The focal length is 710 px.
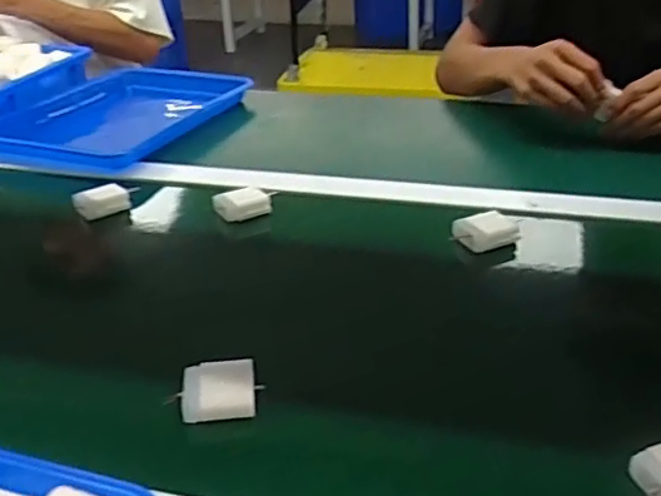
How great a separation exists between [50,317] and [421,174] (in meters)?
0.84

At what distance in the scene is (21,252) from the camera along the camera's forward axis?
1.41 m

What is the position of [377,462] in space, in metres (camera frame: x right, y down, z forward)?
(0.036, 0.166, 0.545)

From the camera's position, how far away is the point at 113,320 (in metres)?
1.43

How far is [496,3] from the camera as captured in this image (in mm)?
1048

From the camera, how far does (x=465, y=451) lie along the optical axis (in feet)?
1.63

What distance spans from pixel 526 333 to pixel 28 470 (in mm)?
730

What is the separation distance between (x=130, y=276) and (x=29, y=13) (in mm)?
516

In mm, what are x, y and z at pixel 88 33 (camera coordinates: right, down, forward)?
(-425, -377, 1239)

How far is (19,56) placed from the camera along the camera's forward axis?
100.9 centimetres

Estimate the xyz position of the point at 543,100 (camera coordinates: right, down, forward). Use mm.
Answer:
(249, -172, 824)

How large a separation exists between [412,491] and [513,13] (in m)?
0.74

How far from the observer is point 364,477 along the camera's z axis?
548 mm

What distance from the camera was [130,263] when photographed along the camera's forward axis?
1399 millimetres

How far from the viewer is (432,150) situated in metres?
1.02

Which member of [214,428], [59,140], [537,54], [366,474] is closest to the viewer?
[214,428]

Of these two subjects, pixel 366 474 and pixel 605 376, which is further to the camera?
pixel 605 376

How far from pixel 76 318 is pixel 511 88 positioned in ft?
3.22

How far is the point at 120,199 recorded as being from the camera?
2.405 ft

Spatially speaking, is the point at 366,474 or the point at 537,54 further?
the point at 537,54

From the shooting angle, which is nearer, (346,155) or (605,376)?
(605,376)

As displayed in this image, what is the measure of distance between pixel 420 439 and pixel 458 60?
62.4 cm

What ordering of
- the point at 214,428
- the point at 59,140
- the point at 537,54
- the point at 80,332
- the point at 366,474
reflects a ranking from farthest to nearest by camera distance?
the point at 80,332
the point at 59,140
the point at 537,54
the point at 366,474
the point at 214,428
